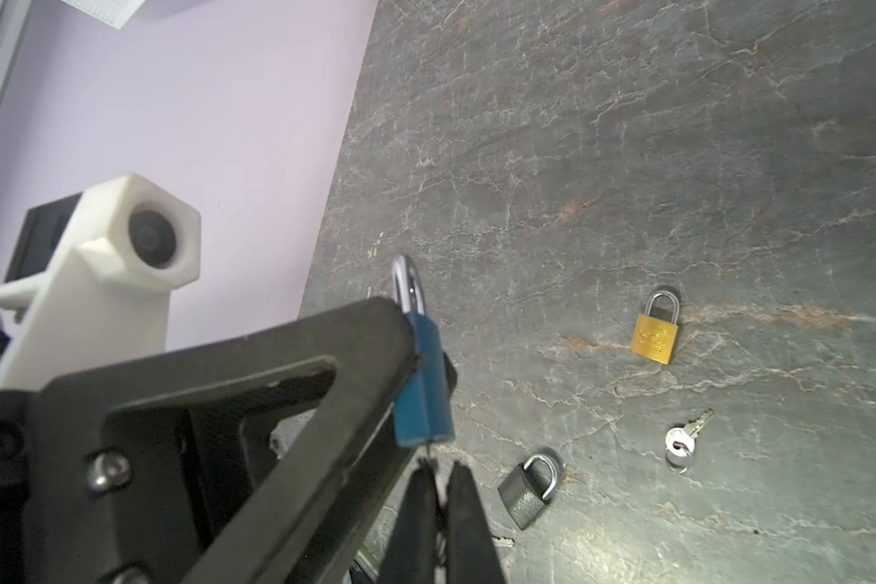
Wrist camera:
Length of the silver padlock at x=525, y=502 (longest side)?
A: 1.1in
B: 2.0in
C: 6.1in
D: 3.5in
B
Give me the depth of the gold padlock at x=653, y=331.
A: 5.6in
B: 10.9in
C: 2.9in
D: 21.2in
B
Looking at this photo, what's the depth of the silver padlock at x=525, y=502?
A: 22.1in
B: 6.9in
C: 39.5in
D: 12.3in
D
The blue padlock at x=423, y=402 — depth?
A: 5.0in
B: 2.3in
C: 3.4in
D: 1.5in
C
